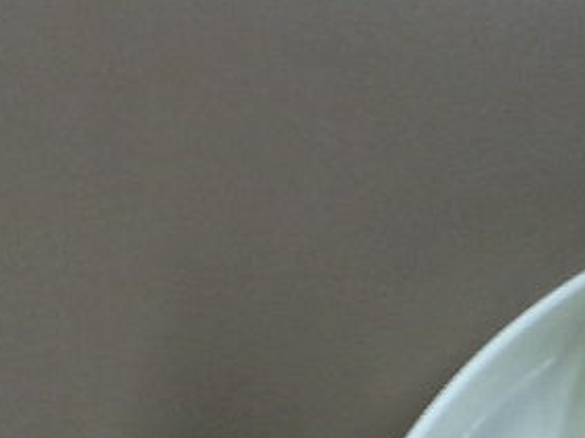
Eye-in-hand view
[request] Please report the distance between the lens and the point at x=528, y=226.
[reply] The point at x=528, y=226 sits about 17.3 cm away.
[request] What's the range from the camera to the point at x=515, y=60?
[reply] 17.5 cm or so.
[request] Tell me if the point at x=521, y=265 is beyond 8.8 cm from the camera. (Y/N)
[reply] Y
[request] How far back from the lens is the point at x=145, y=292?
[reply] 16.0 cm.
